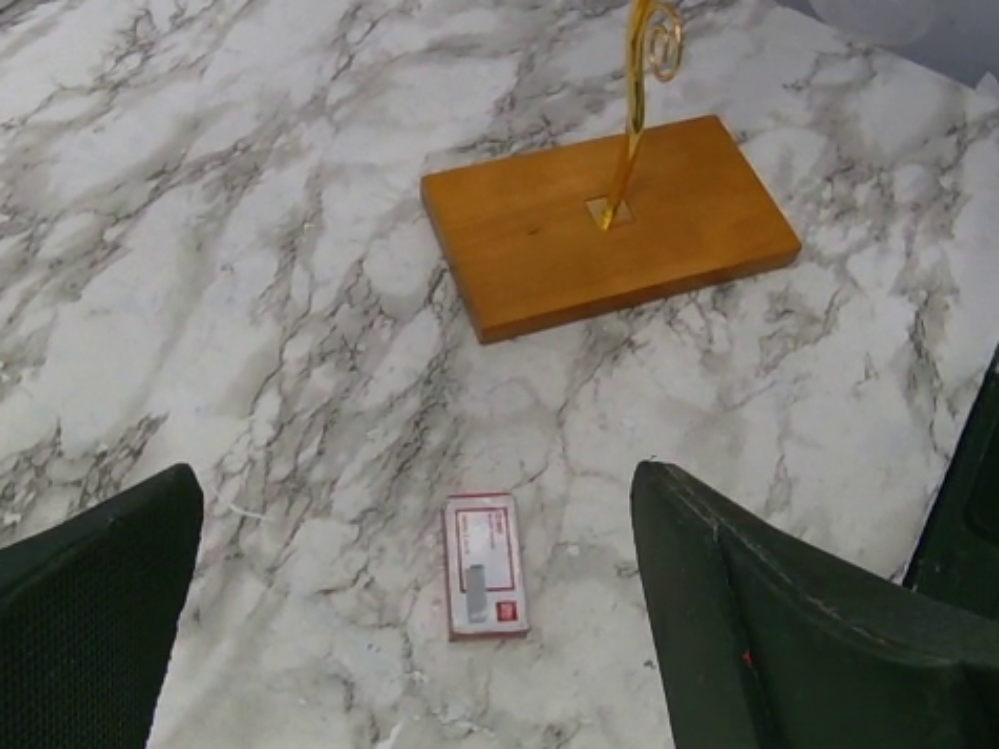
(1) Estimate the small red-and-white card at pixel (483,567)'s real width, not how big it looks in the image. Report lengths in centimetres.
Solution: 4
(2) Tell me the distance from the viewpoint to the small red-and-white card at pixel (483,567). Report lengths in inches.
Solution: 16
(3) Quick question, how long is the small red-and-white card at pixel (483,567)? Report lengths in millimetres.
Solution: 70
